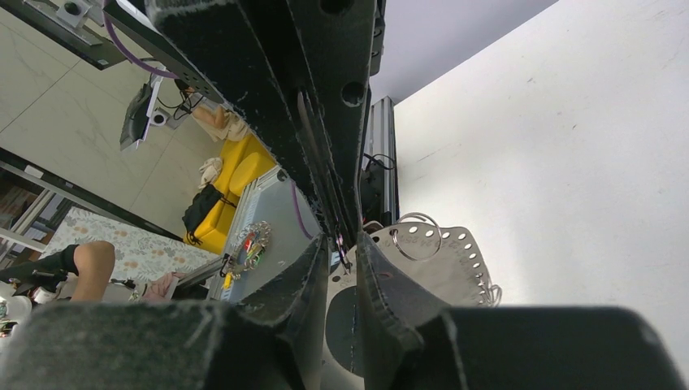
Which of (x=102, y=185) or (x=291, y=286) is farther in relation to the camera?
(x=102, y=185)

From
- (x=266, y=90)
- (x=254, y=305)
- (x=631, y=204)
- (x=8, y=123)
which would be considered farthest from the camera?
(x=8, y=123)

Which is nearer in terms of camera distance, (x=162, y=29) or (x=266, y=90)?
(x=162, y=29)

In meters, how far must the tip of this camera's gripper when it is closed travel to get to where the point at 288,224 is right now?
0.682

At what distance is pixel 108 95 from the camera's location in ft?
8.399

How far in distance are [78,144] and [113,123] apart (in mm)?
282

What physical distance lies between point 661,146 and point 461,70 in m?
0.387

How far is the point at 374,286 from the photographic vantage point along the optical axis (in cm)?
8.8

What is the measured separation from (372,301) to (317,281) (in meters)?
0.022

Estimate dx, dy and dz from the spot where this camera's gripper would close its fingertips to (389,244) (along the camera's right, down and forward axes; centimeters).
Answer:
(2.3, 0.4, 1.9)

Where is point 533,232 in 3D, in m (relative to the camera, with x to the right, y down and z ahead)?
(0.222, 0.041, 0.410)

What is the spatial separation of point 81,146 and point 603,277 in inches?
115.16

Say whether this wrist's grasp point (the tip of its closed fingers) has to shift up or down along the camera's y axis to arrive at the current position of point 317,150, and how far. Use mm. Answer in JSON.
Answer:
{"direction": "up", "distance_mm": 35}

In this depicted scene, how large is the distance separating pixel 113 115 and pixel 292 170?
9.867ft

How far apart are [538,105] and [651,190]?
0.203 metres

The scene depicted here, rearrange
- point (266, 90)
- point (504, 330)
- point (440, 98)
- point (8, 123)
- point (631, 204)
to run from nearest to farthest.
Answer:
point (504, 330)
point (266, 90)
point (631, 204)
point (440, 98)
point (8, 123)

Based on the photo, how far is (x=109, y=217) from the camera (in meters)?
2.402

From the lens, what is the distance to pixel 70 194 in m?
2.314

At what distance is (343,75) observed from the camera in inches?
4.20

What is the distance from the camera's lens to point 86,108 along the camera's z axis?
96.25 inches

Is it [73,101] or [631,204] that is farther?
[73,101]

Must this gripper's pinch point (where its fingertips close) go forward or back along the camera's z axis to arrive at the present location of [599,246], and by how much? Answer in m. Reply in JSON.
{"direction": "forward", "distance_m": 0.205}

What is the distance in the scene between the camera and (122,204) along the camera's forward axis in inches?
97.10

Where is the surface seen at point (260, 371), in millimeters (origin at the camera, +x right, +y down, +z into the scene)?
(-12, 24, 48)

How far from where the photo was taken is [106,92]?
8.378 ft

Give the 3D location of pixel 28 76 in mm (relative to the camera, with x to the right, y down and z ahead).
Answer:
(-2061, -789, 2265)

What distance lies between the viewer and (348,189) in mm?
142
